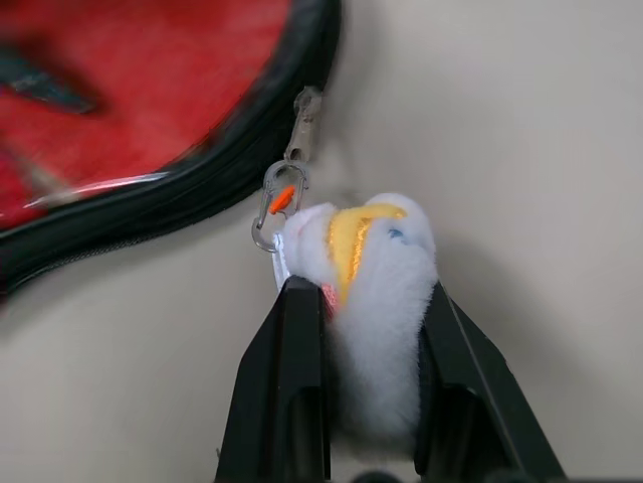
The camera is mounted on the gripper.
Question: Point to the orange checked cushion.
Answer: No orange checked cushion in view

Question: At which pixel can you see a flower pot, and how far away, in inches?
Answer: Not in the image

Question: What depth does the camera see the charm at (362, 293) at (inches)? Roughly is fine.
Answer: 3

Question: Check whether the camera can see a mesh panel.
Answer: No

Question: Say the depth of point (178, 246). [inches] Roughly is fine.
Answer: 5

